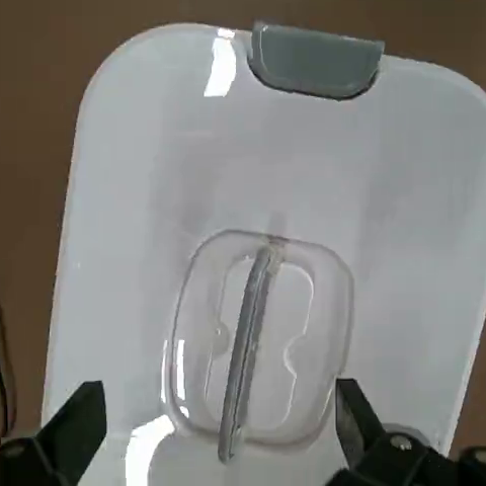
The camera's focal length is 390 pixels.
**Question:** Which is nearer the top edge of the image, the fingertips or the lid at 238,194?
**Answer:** The lid at 238,194

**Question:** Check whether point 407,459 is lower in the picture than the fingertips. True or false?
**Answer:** True

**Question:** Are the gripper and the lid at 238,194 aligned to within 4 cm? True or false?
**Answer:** False

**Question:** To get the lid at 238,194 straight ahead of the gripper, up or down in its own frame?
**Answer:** Up

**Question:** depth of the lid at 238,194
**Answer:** 20.9 cm

